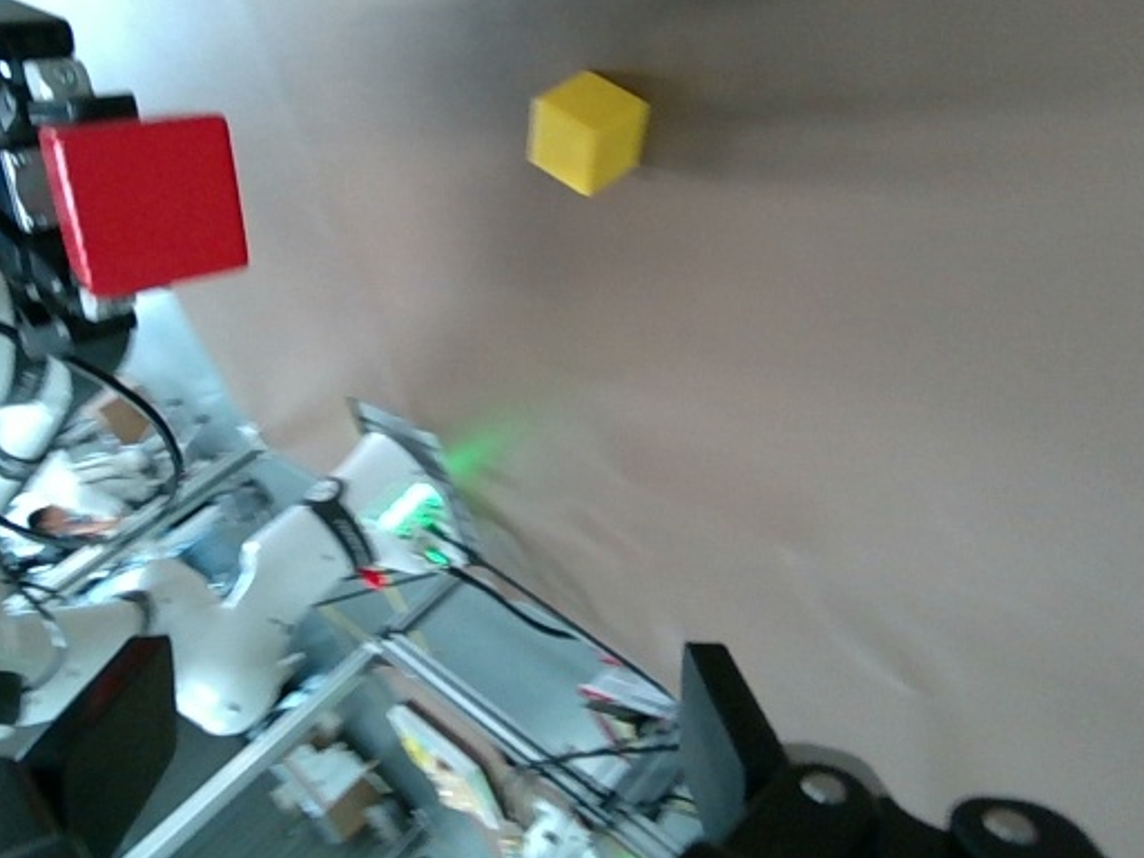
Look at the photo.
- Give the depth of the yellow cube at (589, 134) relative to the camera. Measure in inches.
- 19.9 in or so.
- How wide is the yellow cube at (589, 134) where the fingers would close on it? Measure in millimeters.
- 80 mm wide.
